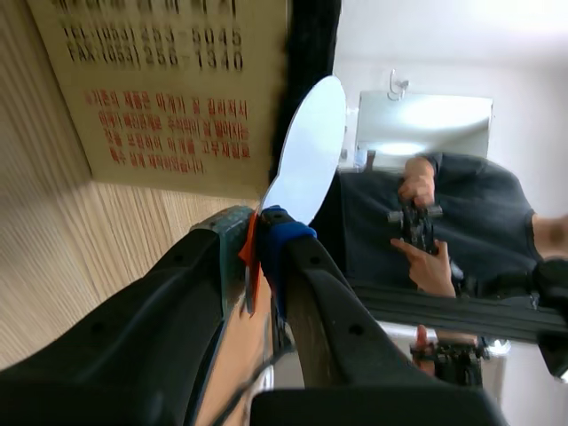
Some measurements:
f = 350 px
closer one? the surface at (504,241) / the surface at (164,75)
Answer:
Looks like the surface at (164,75).
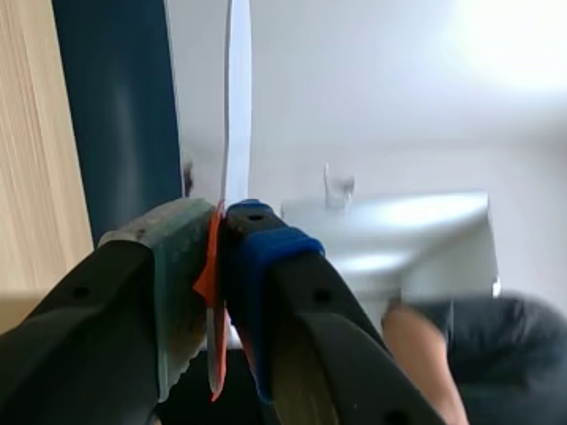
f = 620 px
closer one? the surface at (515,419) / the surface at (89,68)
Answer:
Looks like the surface at (89,68).
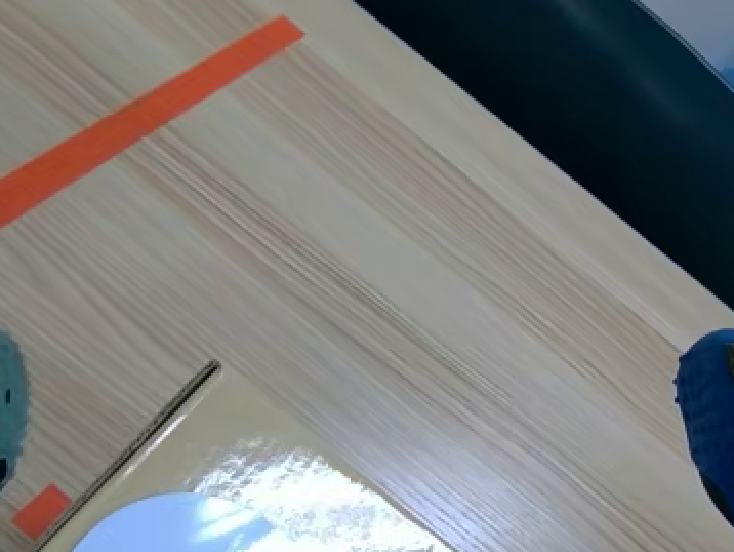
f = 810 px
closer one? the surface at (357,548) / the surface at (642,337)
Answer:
Looks like the surface at (357,548).
